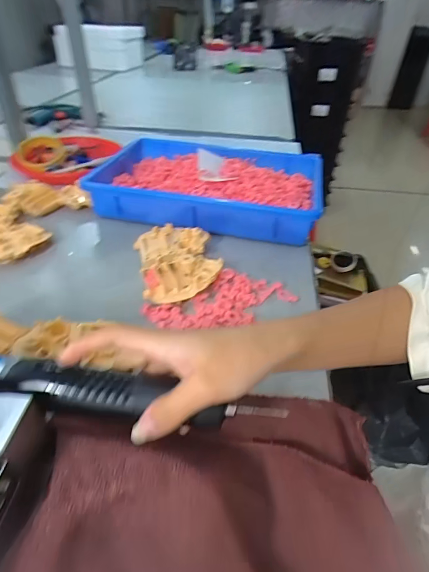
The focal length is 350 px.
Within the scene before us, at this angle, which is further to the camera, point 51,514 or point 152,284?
point 152,284

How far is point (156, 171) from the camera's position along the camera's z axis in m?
0.668

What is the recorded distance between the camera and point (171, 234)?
505mm

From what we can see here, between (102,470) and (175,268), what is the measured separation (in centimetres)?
27.4

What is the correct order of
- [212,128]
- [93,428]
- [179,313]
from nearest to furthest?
[93,428]
[179,313]
[212,128]

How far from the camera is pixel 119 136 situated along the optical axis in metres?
1.022

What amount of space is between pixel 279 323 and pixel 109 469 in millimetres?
154

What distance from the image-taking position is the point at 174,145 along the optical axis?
714mm

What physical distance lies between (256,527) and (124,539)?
0.081m

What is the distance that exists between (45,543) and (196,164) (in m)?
0.569

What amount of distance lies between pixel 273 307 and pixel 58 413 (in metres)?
0.258

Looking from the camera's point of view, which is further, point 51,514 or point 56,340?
point 56,340

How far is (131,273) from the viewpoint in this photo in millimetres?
477

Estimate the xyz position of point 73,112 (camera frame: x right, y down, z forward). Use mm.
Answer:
(-437, -539, 1084)

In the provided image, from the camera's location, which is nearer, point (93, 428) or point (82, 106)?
point (93, 428)

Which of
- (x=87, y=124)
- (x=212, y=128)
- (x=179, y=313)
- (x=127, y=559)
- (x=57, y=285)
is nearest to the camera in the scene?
(x=127, y=559)

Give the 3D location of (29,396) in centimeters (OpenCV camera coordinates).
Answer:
(-12.1, 7.3, 23.0)

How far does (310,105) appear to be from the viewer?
80.86 inches

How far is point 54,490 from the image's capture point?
21.5 centimetres

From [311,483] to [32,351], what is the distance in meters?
0.260

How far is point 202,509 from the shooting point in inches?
8.18

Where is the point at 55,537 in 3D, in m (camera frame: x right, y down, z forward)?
(-0.089, 0.141, 0.196)

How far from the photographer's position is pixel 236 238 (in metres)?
0.546
